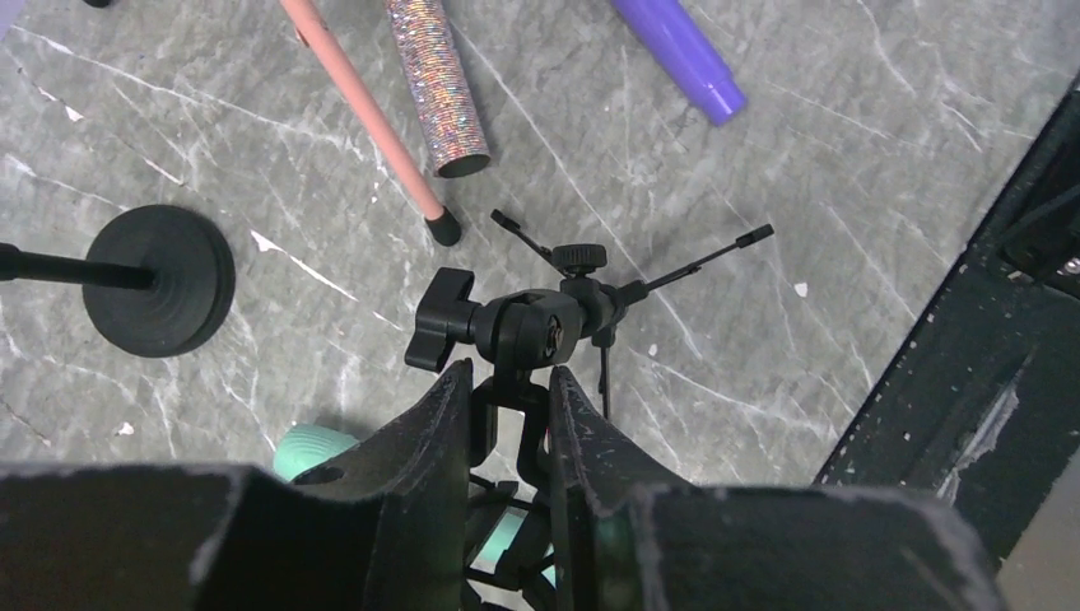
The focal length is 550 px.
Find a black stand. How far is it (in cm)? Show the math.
Position in the image: (156, 274)
Edges: (105, 226), (138, 355)
Apparent span = √((138 − 105)² + (355 − 226)²) = 133 px
Real span ≈ 10.1 cm
Distance = focal length × real span / apparent span = 550 × 10.1 / 133 = 41.8 cm
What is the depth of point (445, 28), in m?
0.372
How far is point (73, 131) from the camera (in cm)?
43.2
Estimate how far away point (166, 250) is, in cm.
39.9
